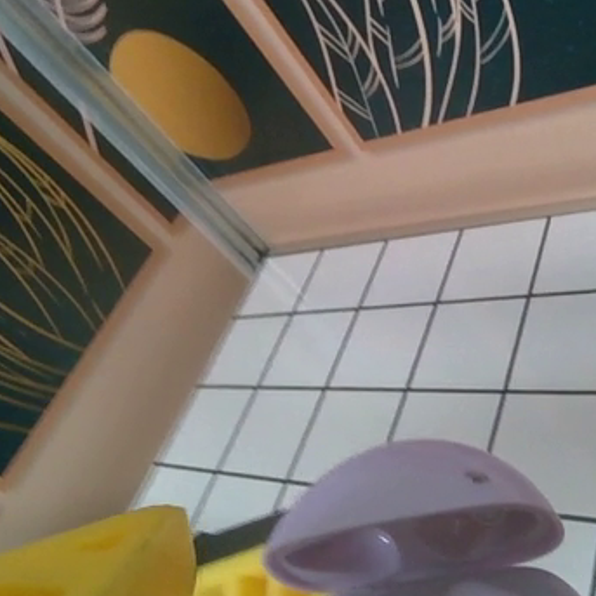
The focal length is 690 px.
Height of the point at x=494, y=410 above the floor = 0.0 centimeters
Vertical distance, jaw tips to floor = 37.5 centimeters
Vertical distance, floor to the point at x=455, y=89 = 14.4 centimeters
